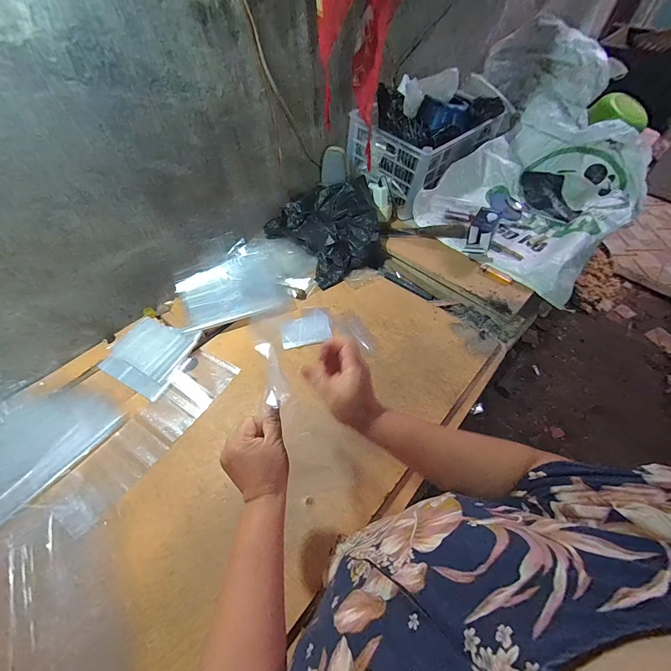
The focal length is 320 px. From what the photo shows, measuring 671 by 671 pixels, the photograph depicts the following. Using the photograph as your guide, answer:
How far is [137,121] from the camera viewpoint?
1.843 feet

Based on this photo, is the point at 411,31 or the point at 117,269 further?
the point at 411,31

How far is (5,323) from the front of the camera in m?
0.592

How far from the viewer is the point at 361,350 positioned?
70.5cm

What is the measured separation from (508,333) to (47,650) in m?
0.959

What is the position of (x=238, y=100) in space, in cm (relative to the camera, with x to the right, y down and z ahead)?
(-20.3, -49.4, 66.4)

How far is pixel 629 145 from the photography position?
94.0 centimetres

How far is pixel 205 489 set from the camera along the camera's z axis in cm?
54.6

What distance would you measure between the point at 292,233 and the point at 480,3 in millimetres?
1107

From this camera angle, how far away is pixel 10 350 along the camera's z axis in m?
0.624

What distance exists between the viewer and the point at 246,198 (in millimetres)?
818

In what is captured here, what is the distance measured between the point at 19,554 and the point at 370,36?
1120 millimetres

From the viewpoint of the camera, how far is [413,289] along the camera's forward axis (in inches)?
33.47

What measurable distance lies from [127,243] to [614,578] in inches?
33.41

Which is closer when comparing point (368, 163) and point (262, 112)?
point (262, 112)

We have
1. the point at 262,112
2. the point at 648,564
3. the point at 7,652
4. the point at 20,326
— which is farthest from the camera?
the point at 262,112

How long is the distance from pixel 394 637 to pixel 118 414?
0.635 m

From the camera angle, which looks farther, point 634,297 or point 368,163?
point 634,297

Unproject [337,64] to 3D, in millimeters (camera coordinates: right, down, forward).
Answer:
(4, -681, 795)

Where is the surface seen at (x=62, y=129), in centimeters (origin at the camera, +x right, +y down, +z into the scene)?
(-43.2, -32.5, 50.0)

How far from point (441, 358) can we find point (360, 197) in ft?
1.589

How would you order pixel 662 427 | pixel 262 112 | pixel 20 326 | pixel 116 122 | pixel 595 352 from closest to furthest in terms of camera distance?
1. pixel 116 122
2. pixel 20 326
3. pixel 262 112
4. pixel 662 427
5. pixel 595 352

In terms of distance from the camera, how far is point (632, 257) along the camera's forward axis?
2019 mm
